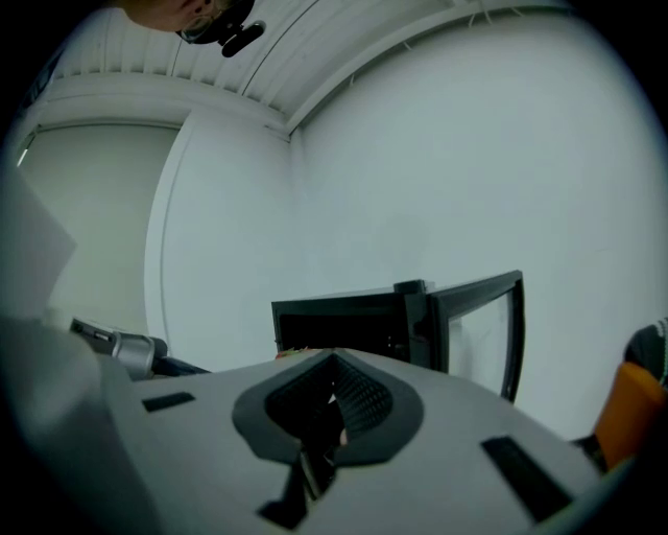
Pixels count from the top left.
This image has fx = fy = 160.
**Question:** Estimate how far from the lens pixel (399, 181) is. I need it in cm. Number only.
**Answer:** 74.8

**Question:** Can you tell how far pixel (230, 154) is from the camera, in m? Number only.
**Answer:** 0.907

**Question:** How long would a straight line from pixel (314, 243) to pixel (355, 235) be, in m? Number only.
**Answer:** 0.338

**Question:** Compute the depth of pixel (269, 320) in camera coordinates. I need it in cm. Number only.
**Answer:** 95.5

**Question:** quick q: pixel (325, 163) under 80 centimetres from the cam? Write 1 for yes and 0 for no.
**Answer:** 0

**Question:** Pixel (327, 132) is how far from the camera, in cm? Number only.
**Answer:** 108.7

